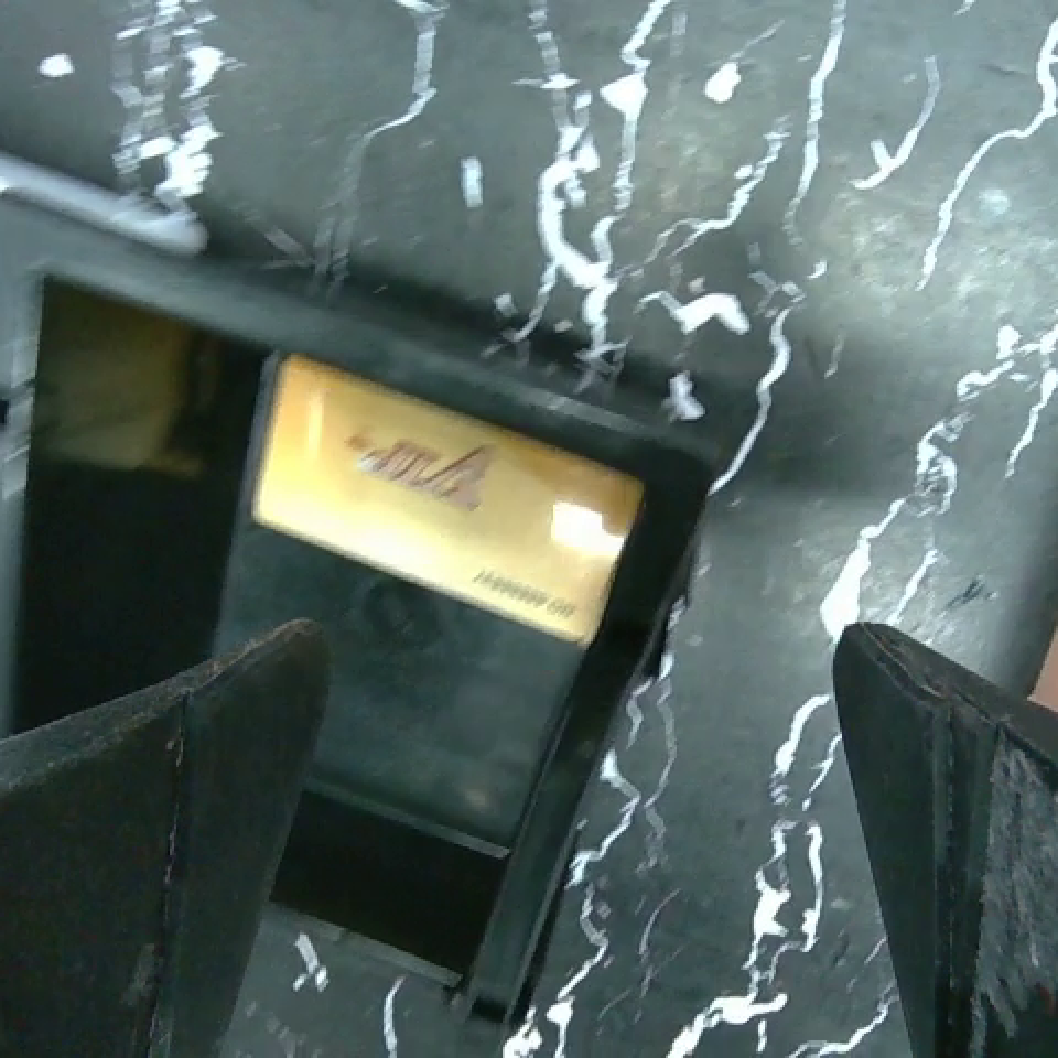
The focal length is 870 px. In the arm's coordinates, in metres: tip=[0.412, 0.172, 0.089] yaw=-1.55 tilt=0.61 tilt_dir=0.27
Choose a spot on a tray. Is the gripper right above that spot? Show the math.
Tray: pixel (594, 706)
Going straight down, the gripper lands at: (580, 634)
Error right in the picture: about 0.003 m
Error up in the picture: about -0.013 m
Picture right, in the arm's axes = (cos(yaw), sin(yaw)) = (cos(-1.55), sin(-1.55)) = (0.021, -1.000)
Picture up, in the arm's axes = (-sin(yaw), cos(yaw)) = (1.000, 0.021)
Move = error right * picture right + error up * picture up = 0.003 * (0.021, -1.000) + (-0.013) * (1.000, 0.021) = (-0.013, -0.003) m
Target = tip + move = (0.412, 0.172) + (-0.013, -0.003) = (0.399, 0.169) m
Distance to move = sqrt((-0.013)^2 + (-0.003)^2) = 0.013 m
Lined up (within 0.02 m)? 0.013 < 0.02, so yes
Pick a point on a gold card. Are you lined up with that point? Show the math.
Gold card: pixel (446, 530)
Going straight down, the gripper lands at: (580, 634)
Error right in the picture: about -0.042 m
Error up in the picture: about 0.002 m
Picture right, in the arm's axes = (cos(yaw), sin(yaw)) = (cos(-1.55), sin(-1.55)) = (0.021, -1.000)
Picture up, in the arm's axes = (-sin(yaw), cos(yaw)) = (1.000, 0.021)
Move = error right * picture right + error up * picture up = -0.042 * (0.021, -1.000) + 0.002 * (1.000, 0.021) = (0.001, 0.042) m
Target = tip + move = (0.412, 0.172) + (0.001, 0.042) = (0.413, 0.214) m
Distance to move = sqrt(0.001^2 + 0.042^2) = 0.042 m
Lined up (within 0.02 m)? 0.042 >= 0.02, so no
